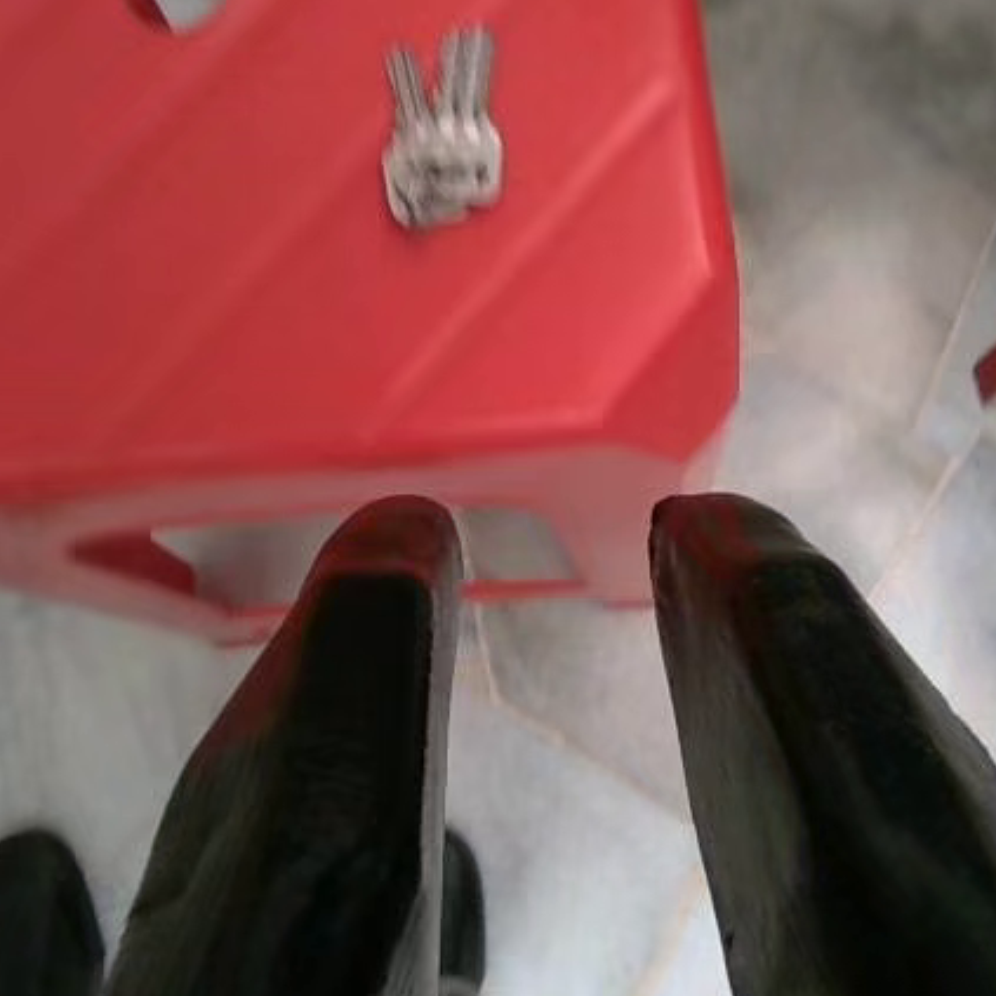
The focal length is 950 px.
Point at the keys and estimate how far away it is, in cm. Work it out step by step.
Position in the image: (441, 130)
Endpoints: (392, 134), (493, 122)
Span in pixels = √((493 - 392)² + (134 - 122)²) = 102 px
True span ≈ 2.5 cm
Distance = focal length · true span / span in pixels = 950 · 2.5 / 102 = 23.3 cm
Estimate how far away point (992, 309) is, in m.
0.67
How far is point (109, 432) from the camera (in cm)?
23.0
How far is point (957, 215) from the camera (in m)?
0.69
